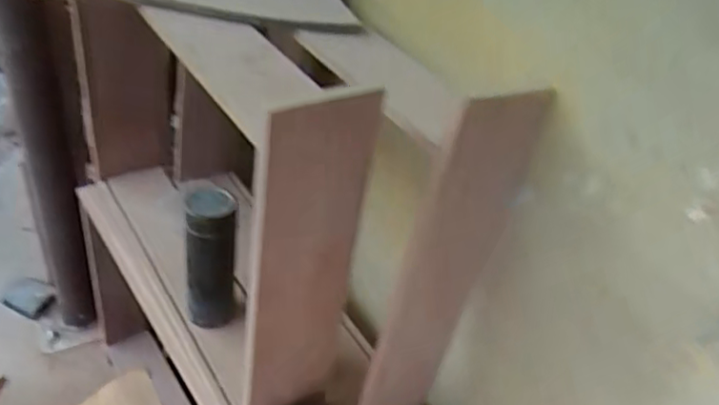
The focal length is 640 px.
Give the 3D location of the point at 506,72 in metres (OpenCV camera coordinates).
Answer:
(0.242, -0.214, 1.049)

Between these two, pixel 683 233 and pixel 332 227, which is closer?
pixel 683 233

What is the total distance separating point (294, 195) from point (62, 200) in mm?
986

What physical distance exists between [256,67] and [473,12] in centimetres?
44.9

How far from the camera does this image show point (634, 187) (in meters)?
0.52

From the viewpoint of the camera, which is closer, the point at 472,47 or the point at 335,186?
the point at 335,186

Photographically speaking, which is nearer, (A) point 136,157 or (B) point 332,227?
(B) point 332,227

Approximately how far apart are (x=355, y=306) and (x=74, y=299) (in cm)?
90.4

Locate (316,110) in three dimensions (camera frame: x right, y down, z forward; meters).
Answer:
(-0.033, -0.071, 0.488)

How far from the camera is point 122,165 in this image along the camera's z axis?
4.438 feet

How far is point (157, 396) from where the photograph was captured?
1.30 meters

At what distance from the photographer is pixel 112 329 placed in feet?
4.65

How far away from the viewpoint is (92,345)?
1.43 meters

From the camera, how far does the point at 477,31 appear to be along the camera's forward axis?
0.94 metres

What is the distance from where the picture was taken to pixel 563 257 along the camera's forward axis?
2.168 ft

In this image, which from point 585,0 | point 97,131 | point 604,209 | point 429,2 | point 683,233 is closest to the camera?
point 683,233

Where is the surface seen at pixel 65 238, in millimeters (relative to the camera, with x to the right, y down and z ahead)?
(-660, 81, 1413)

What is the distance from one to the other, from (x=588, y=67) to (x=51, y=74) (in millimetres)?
920

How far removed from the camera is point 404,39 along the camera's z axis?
0.86 m

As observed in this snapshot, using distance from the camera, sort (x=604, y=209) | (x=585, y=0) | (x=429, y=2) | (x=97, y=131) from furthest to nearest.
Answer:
(x=97, y=131)
(x=585, y=0)
(x=429, y=2)
(x=604, y=209)

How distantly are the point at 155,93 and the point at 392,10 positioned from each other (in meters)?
0.45

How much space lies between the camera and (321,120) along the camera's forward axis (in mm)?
489

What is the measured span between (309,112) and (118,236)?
700 millimetres
